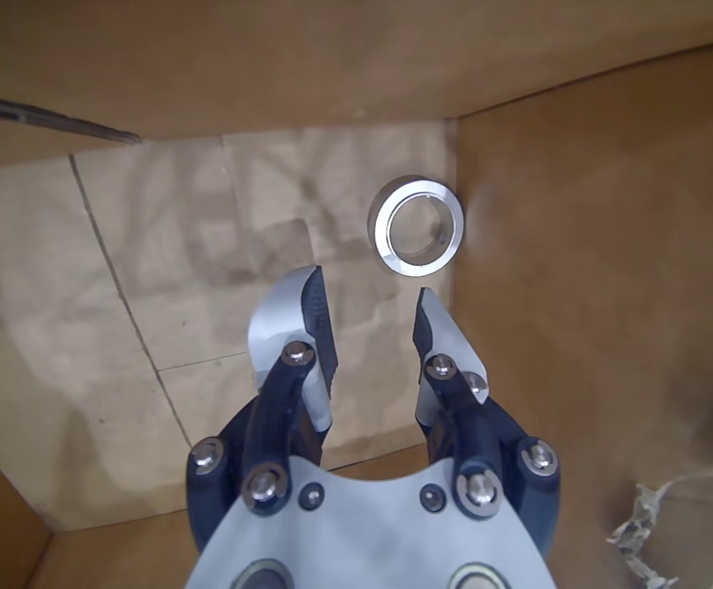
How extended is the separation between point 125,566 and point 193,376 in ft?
0.478

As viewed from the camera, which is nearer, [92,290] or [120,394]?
[92,290]

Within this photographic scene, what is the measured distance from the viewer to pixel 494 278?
135 mm

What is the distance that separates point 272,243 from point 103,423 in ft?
0.468

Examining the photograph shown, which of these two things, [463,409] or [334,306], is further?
[334,306]

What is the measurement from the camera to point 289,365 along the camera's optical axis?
9.0 centimetres

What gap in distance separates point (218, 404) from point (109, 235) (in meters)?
0.106

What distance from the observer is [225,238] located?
0.141 m

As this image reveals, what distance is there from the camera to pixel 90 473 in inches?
6.80

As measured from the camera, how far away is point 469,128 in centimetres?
13.2

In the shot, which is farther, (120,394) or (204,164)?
(120,394)

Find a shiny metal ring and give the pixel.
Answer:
[381,216]

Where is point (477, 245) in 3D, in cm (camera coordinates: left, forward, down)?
(-6.1, 14.3, -2.4)

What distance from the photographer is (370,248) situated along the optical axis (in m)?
0.156

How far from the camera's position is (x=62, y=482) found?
0.171 meters

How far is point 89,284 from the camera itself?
0.446 feet

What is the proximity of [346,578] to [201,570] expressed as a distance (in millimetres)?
26

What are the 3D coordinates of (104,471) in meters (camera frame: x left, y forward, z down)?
(0.156, 0.174, 0.109)
